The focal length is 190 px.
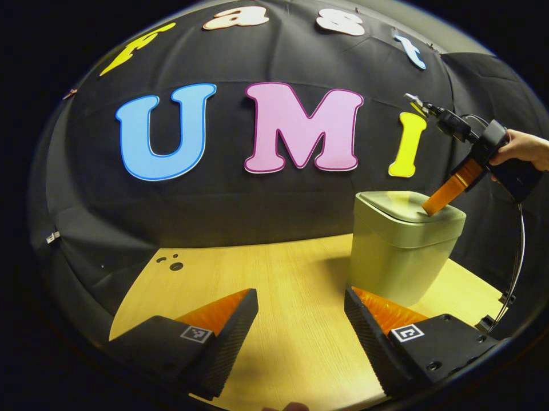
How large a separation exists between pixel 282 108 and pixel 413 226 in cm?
34.0

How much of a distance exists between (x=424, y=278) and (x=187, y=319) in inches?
14.66

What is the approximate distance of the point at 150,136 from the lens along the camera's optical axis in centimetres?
31.5

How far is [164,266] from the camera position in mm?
478

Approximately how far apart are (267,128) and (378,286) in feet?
1.335

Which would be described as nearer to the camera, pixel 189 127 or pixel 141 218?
pixel 189 127

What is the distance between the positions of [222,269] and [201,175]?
0.966ft

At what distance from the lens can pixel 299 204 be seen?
48.7 cm

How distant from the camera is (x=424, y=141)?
413mm

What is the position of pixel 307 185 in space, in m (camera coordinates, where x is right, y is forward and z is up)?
(0.083, 0.458, 0.057)

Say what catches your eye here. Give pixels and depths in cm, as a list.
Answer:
- bin (396,256): 21.4 cm
- worktop (286,274): 45.4 cm

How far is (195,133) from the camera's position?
33.2cm

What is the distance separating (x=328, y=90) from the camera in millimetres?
312

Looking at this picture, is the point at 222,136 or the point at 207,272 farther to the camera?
the point at 207,272

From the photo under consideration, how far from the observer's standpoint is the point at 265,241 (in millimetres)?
538

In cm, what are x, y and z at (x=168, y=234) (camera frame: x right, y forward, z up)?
(-32.7, 49.1, -9.7)

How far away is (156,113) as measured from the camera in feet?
0.971
